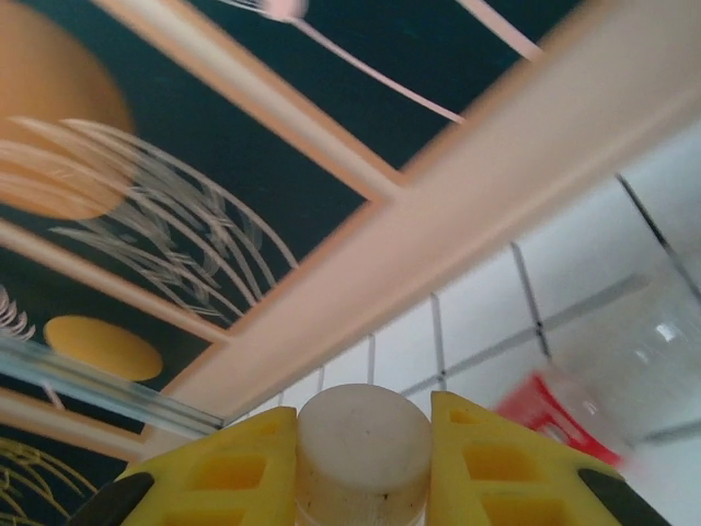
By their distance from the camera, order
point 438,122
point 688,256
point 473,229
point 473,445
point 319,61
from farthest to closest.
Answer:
point 473,229 > point 438,122 > point 319,61 > point 688,256 > point 473,445

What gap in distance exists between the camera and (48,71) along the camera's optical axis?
363mm

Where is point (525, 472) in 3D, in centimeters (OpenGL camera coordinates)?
(2.8, -3.3, -6.8)

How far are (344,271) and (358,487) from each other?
1.433 ft

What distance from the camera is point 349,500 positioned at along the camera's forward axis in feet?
0.23

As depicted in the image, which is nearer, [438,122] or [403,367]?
[438,122]

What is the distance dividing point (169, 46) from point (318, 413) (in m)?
0.36

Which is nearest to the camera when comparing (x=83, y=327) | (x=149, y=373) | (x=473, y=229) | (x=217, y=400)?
(x=473, y=229)

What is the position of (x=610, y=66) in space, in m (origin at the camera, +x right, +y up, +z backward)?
(0.199, 0.154, -0.328)

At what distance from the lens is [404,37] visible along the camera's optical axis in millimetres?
325

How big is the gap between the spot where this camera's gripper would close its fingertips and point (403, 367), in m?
0.36

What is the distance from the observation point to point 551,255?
0.36 m

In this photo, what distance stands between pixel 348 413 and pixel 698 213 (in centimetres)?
30.7

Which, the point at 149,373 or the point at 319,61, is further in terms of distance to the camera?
the point at 149,373

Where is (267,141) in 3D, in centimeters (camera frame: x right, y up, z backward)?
(-7.5, 11.5, -39.6)

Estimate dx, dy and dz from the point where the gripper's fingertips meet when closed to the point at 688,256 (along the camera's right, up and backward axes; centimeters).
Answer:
(21.1, 4.1, -17.7)

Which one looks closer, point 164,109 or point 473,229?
point 164,109

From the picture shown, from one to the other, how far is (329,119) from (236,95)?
3.20 inches

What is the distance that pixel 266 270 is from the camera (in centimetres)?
51.5

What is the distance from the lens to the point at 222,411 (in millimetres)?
785

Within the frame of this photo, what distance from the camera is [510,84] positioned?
1.126 ft

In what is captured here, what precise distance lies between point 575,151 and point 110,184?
451 mm

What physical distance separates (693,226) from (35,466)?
0.83 m

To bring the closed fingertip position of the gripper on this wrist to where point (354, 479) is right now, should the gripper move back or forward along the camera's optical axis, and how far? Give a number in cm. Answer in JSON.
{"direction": "back", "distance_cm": 2.2}

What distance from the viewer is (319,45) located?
333 mm

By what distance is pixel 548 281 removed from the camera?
1.144 feet

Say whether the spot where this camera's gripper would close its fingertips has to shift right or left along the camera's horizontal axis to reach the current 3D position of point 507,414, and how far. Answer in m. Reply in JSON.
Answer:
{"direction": "right", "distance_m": 0.090}
